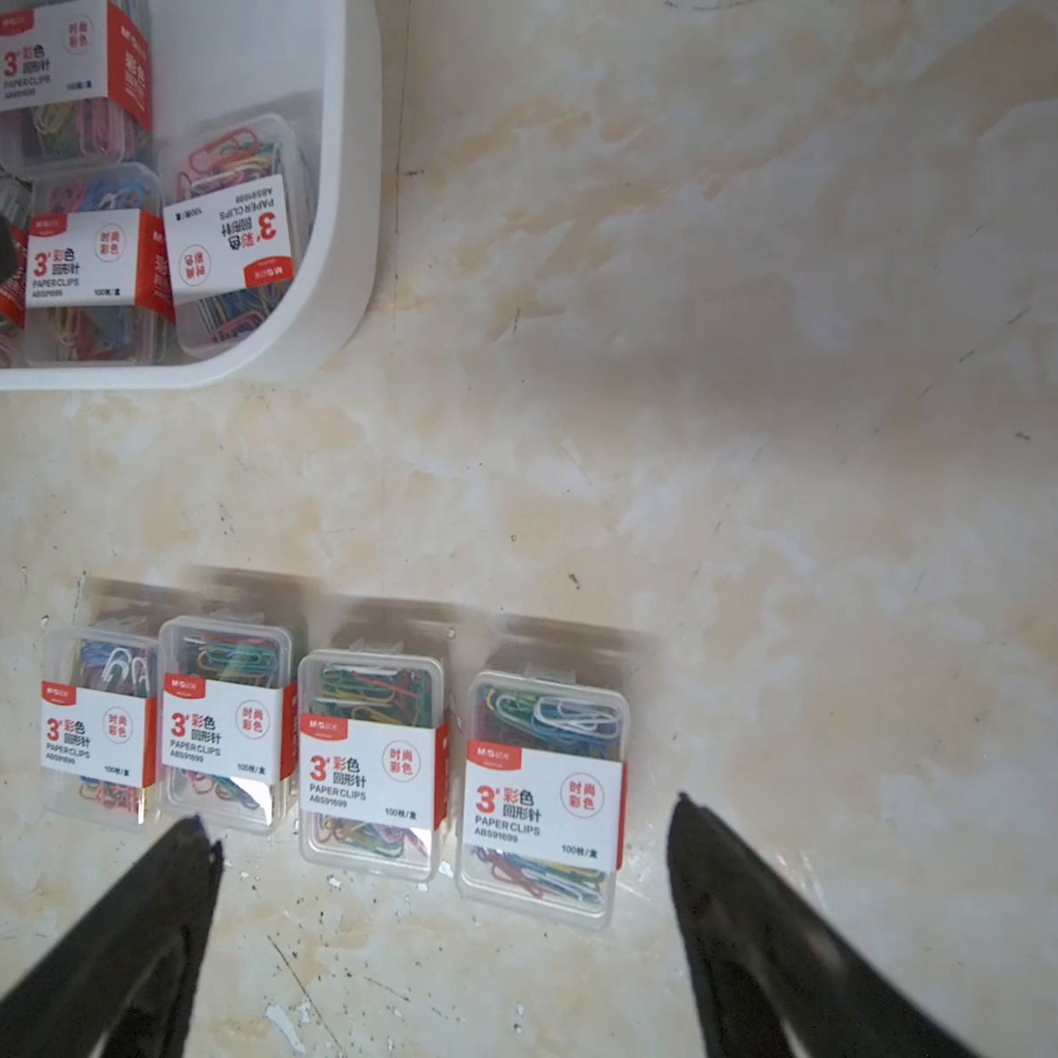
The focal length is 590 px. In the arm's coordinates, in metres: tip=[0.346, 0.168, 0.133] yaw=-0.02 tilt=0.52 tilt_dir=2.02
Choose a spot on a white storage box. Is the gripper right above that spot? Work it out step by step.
White storage box: pixel (246, 56)
Going straight down, the gripper lands at: (526, 684)
Error right in the image ≈ -0.113 m
Error up in the image ≈ 0.220 m
Image right, in the arm's axes = (cos(yaw), sin(yaw)) = (cos(-0.02), sin(-0.02)) = (1.000, -0.020)
Image up, in the arm's axes = (-sin(yaw), cos(yaw)) = (0.020, 1.000)
Move = error right × image right + error up × image up = -0.113 × (1.000, -0.020) + 0.220 × (0.020, 1.000) = (-0.109, 0.222) m
Target = tip + move = (0.346, 0.168) + (-0.109, 0.222) = (0.237, 0.390) m
Distance to move = √((-0.109)² + 0.222²) = 0.247 m
Lined up (within 0.02 m)? 0.247 ≥ 0.02, so no
